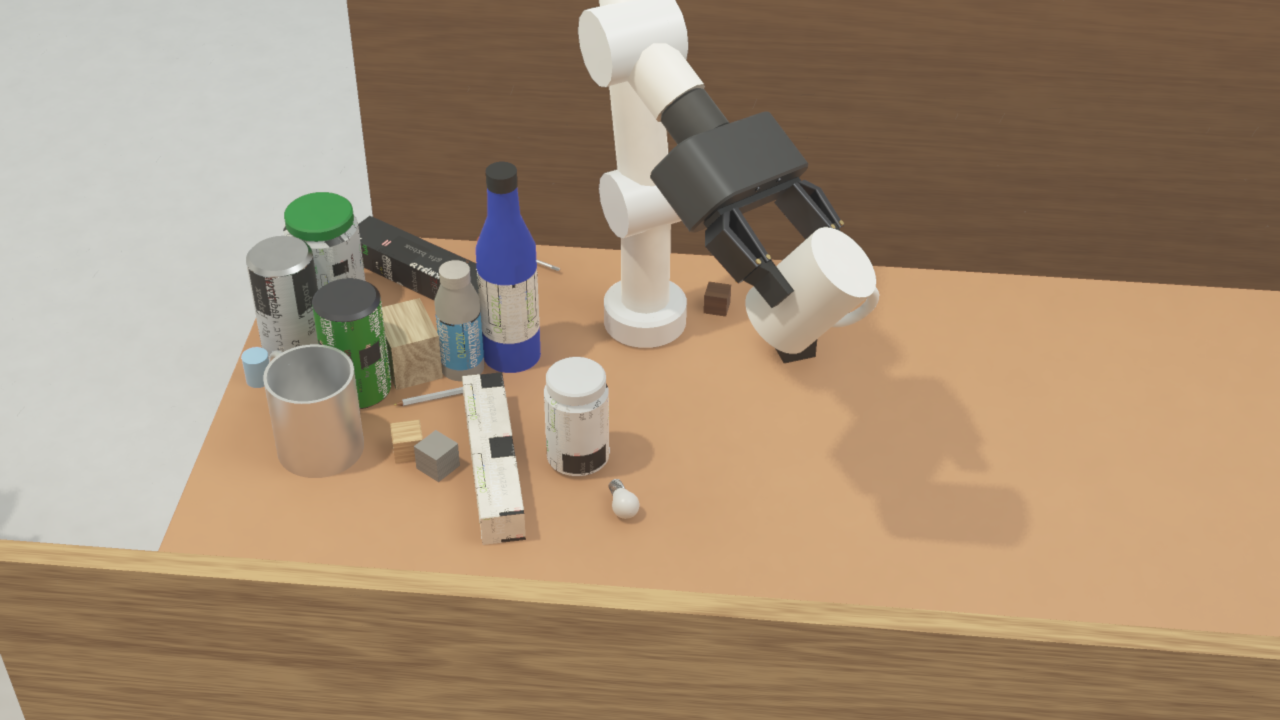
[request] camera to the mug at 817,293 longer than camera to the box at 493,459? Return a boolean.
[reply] False
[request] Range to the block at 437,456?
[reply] ~5.3 feet.
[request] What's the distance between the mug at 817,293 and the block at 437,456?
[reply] ~1.4 feet.
